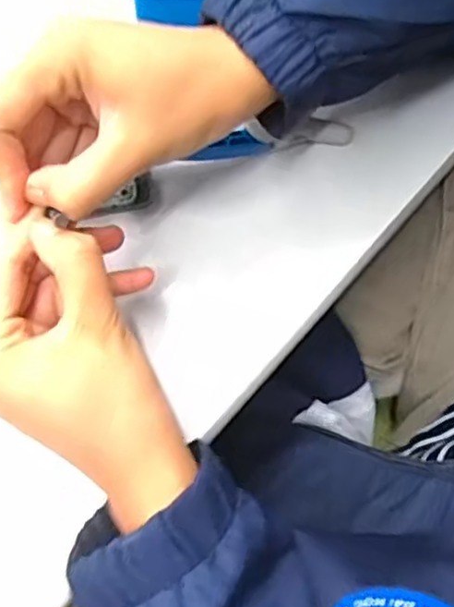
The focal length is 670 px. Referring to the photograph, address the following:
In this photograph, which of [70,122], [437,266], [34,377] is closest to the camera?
[34,377]

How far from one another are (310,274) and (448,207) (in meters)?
0.176

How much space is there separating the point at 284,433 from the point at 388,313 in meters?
0.151

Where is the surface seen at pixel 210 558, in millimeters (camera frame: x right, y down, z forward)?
(-7, 100, 278)

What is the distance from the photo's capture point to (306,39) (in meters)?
0.269

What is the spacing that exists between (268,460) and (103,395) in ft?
0.540

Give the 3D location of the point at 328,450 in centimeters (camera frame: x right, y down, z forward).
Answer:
(5.9, 8.5, 41.1)

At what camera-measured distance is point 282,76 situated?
27.4cm

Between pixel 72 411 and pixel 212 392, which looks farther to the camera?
pixel 212 392

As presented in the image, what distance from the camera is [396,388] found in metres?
0.571

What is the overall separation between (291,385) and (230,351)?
6.0 cm

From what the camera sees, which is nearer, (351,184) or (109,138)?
(109,138)

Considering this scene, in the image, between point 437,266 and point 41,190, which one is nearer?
point 41,190

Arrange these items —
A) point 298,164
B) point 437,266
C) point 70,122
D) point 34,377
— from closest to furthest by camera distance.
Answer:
point 34,377
point 70,122
point 298,164
point 437,266

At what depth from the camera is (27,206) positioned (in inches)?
11.10

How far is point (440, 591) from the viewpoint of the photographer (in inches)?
9.46

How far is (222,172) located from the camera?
1.185 feet

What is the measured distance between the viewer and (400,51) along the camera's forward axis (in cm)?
28.8

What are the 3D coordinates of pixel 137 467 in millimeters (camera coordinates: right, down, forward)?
(-36, 64, 274)

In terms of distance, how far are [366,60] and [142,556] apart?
0.220 metres

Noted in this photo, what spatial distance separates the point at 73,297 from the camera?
10.52 inches

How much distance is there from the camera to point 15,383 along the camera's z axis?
0.259 metres

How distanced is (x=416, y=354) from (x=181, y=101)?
0.346 m
